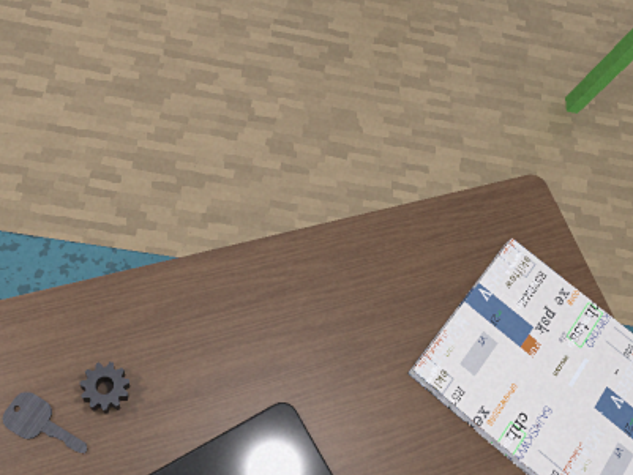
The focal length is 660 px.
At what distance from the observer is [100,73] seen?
1.500 meters

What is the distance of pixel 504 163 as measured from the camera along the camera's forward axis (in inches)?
65.47

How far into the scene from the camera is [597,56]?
74.20 inches

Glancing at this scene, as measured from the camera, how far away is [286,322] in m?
0.457

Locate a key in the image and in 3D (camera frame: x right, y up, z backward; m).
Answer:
(37, 422), at (-0.173, -0.114, -0.387)

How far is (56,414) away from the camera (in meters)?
0.395

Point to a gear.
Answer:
(101, 377)

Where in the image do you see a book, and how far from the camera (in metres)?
(576, 404), 0.472 metres

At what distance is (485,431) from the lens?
1.471 ft

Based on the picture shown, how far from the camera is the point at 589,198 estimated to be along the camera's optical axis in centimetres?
168.0

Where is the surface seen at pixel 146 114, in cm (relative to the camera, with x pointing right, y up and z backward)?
(-39.1, 27.9, -148.4)

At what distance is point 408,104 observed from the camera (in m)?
1.668

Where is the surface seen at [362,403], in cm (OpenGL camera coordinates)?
(3.0, -11.3, -44.6)
